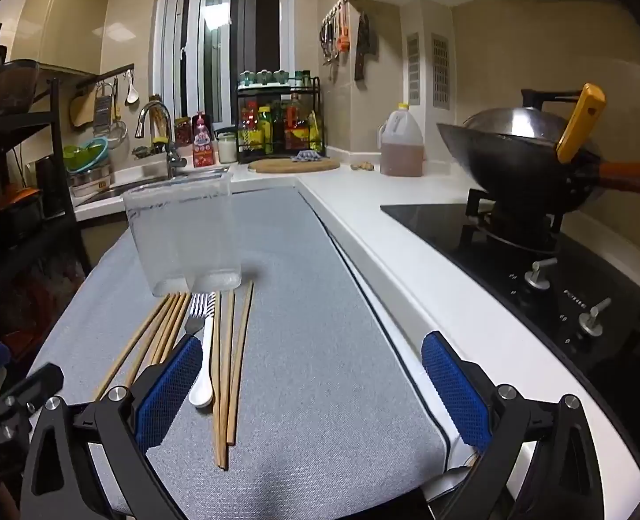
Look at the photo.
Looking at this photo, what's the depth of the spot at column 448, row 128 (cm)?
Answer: roughly 35.1 centimetres
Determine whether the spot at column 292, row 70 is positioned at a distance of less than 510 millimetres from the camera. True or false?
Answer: false
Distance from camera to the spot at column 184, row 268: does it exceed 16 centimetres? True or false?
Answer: true
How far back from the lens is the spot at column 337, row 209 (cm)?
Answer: roughly 49.6 centimetres
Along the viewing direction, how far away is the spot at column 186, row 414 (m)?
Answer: roughly 0.187 metres
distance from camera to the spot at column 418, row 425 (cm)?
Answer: roughly 18.2 centimetres
